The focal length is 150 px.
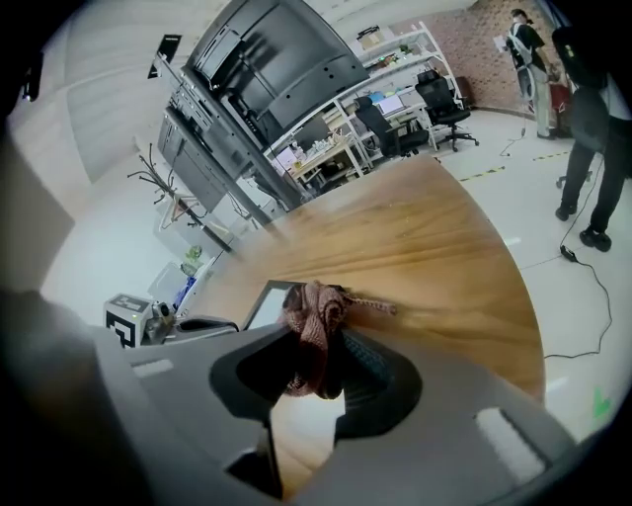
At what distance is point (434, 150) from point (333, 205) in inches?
101.34

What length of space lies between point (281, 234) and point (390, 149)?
6.085ft

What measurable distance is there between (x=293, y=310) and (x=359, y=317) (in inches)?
3.05

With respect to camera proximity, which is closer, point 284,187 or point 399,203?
point 399,203

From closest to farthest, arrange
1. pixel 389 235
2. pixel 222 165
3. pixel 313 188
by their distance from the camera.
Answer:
pixel 389 235 < pixel 222 165 < pixel 313 188

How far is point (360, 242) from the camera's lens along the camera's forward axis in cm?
21.1

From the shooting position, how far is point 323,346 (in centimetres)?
8.3

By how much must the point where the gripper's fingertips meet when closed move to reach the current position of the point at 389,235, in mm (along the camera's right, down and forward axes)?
(101, -73, 80)

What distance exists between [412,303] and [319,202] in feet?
1.307

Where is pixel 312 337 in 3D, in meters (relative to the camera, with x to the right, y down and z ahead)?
(-0.004, 0.054, 0.085)

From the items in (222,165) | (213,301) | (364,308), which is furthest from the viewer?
(222,165)

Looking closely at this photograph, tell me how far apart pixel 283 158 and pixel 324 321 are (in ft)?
10.400

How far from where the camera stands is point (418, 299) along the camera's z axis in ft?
0.373

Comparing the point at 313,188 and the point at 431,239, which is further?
the point at 313,188

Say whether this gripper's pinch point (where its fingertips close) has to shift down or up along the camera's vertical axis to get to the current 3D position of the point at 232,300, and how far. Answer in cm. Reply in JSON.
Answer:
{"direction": "down", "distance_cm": 7.4}

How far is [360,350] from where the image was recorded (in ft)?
0.217

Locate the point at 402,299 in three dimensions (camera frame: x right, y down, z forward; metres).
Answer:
(0.077, 0.045, 0.123)

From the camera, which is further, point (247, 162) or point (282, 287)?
point (247, 162)

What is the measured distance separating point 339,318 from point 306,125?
10.003 ft

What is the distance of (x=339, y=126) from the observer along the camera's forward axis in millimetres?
2288

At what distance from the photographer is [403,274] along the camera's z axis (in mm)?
139

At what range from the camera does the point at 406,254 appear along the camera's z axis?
0.500 ft

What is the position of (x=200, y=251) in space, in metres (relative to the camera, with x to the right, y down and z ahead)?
(-0.965, 0.004, 1.031)

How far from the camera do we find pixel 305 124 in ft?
6.995

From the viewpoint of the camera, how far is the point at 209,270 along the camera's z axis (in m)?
0.908

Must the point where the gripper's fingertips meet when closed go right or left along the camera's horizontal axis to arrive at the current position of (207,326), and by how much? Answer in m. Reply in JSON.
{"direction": "left", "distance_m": 0.172}

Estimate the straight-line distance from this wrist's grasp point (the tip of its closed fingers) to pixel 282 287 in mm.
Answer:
137
